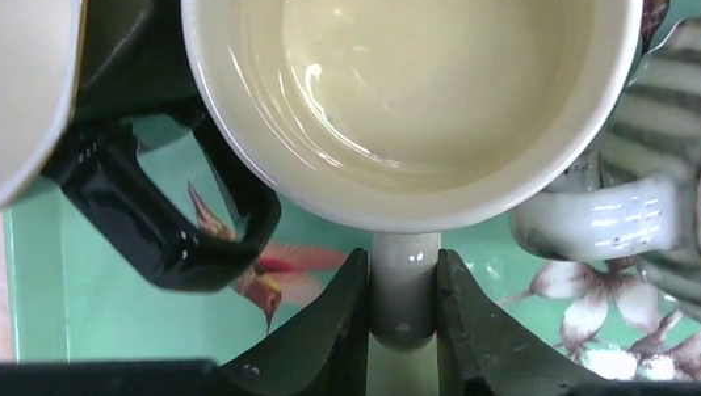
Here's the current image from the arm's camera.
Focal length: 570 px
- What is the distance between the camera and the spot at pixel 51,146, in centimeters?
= 10.0
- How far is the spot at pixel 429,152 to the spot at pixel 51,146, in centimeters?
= 7.1
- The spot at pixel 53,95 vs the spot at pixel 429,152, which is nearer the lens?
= spot at pixel 53,95
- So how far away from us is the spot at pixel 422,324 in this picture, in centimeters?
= 12.5
